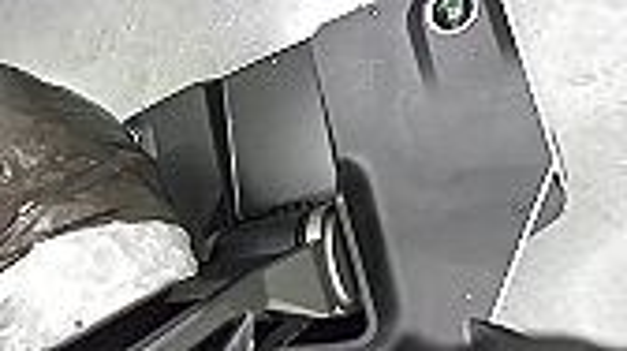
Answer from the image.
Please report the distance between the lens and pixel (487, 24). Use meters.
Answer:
~0.364 meters
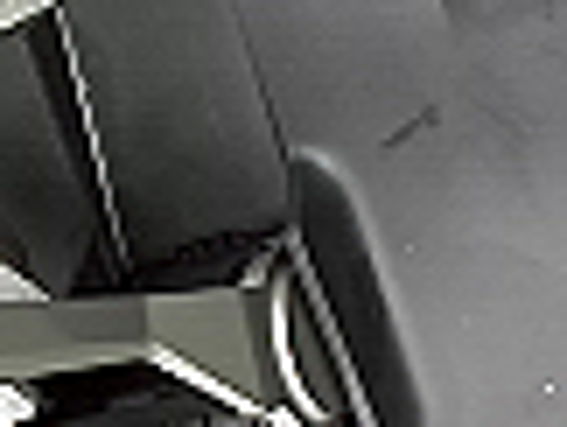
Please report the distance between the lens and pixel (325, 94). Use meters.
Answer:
~0.409 meters
